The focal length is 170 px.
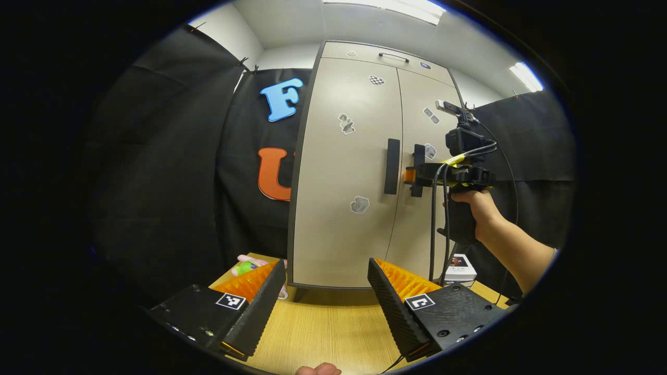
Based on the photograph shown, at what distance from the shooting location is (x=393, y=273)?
11.0cm

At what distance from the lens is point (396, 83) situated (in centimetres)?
35.9

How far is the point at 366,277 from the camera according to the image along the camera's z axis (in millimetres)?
399

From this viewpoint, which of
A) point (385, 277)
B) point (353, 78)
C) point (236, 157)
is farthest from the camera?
point (236, 157)

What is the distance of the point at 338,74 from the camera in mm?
350

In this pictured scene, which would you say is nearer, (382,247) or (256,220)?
(382,247)

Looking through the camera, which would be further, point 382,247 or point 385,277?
point 382,247

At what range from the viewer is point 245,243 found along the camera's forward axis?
0.785m

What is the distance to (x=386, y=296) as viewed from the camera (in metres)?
0.087

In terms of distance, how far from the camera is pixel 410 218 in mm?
388

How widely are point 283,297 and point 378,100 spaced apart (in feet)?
2.336

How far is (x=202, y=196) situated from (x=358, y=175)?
68.2cm

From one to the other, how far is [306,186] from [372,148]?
0.182m

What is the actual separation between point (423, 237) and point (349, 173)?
287 millimetres

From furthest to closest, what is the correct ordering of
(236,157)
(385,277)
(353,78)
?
(236,157) > (353,78) > (385,277)

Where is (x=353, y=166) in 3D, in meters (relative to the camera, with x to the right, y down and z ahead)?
(0.047, -0.061, 0.371)

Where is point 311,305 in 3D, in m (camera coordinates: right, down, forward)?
(-0.068, 0.415, 0.405)

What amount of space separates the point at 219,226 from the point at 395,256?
0.859 metres

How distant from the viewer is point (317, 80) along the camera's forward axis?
349 millimetres

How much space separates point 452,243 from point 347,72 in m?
0.653

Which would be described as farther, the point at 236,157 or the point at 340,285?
the point at 236,157

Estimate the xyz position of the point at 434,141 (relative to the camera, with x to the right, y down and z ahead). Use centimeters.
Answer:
(27.8, -15.0, 37.6)

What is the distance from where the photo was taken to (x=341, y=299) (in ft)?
1.477
